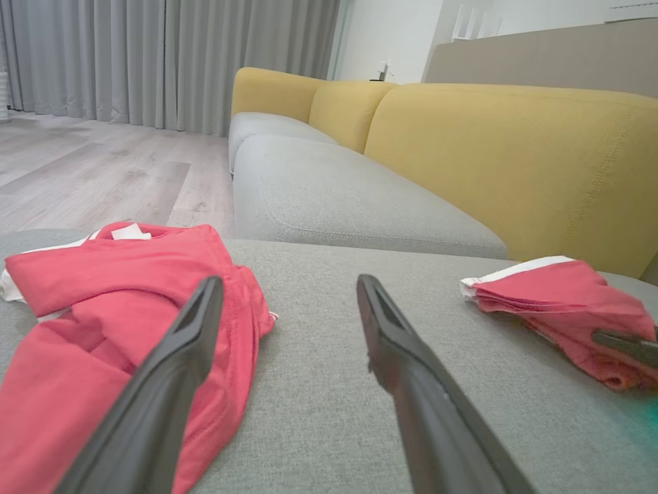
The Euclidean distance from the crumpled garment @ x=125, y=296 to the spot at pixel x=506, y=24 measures 212.1cm.
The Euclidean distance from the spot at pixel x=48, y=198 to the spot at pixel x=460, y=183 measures 156.5cm.
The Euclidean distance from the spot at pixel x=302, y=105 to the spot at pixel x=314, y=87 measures 15.7cm.
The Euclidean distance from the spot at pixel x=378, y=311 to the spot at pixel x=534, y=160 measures 87.0cm.
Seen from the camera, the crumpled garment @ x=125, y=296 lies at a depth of 17.7cm.
